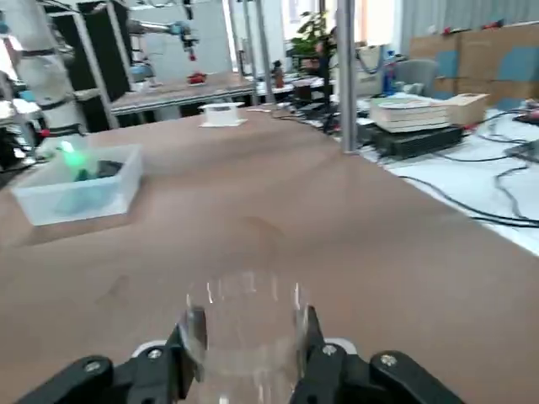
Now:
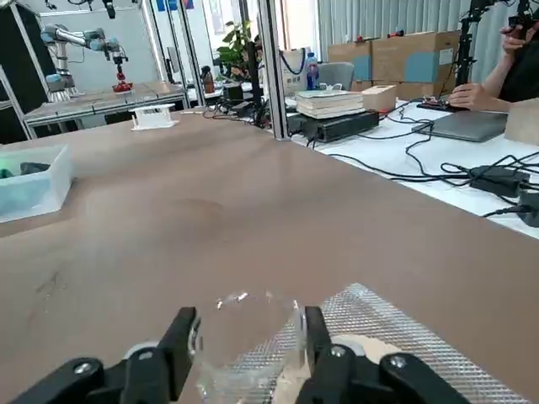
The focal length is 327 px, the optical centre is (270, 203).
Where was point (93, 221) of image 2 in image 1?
[154, 230]
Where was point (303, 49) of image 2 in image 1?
[381, 46]
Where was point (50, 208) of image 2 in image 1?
[119, 210]
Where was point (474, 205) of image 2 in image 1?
out of view
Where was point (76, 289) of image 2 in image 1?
[130, 308]
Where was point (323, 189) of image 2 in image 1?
[392, 222]
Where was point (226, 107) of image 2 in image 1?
[294, 107]
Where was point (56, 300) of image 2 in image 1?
[111, 318]
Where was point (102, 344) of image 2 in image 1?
hidden
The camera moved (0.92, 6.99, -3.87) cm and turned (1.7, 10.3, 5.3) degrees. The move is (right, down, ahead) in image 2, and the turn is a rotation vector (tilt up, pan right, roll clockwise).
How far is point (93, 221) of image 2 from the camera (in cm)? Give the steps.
Same point in image 1: (154, 230)
Lens distortion: small
With the camera's turn undone = (154, 230) rotated by (-1.7, -10.3, -5.3) degrees = (86, 257)
Disparity in y = 257 - 221 = 36 px
Pixels from centre = 257 - 203 = 54 px
Depth = (focal length * move down - pixels from centre * move ahead) / disparity = (327 * 6.99 - 54 * (-3.87)) / 36 = (2285.73 - (-208.98)) / 36 = 2494.71 / 36 = 69.3 cm
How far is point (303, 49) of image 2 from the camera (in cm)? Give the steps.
Same point in image 1: (381, 46)
Lens distortion: small
With the camera's turn undone = (381, 46) rotated by (-1.7, -10.3, -5.3) degrees = (304, 57)
Disparity in y = 57 - 49 = 8 px, too small to triangulate
Depth ~ 196.8 cm
